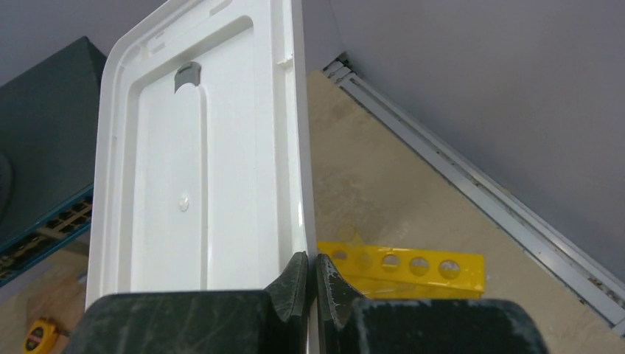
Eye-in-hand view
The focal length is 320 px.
Q: Pick the farther one: point column 68, row 147 or point column 77, row 57. Answer in JSON.
A: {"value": "point column 77, row 57"}
Q: What distance is point column 407, row 179 from the camera at (cm)? Answer in JSON.
A: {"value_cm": 51.8}
Q: For my depth test, please say which of point column 50, row 223 and point column 234, row 230 is the farther object. Answer in JSON.
A: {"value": "point column 50, row 223"}
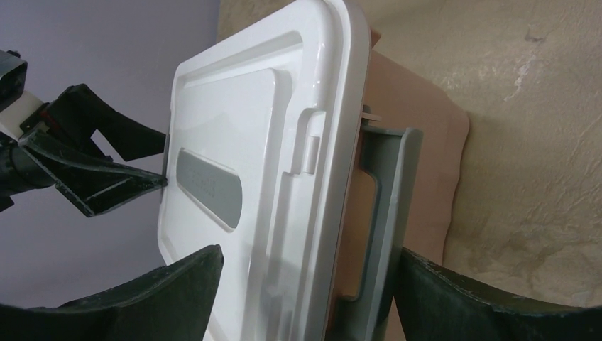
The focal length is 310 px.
Q: Pick the farther one: point column 518, row 104 or point column 144, row 119. Answer in JSON.
A: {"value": "point column 144, row 119"}
Q: What distance is point column 405, row 117 from the camera at (cm)? Answer in JSON.
A: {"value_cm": 16.6}
Q: For my depth test, please say which of point column 292, row 89 and point column 407, row 15 is the farther object. Answer in JSON.
A: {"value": "point column 407, row 15"}
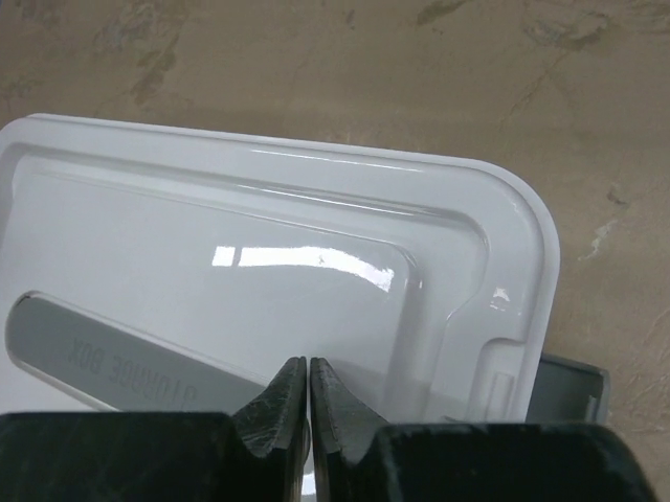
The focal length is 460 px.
Q: Pick the farther one: point column 559, row 203 or point column 54, row 252. Answer in JSON.
A: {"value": "point column 559, row 203"}
Q: What distance is point column 92, row 21 from the camera at (cm)? Answer in JSON.
A: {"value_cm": 46.3}
Q: For my depth test, please say which of point column 514, row 377 and point column 619, row 80 is the farther object. Answer in JSON.
A: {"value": "point column 619, row 80"}
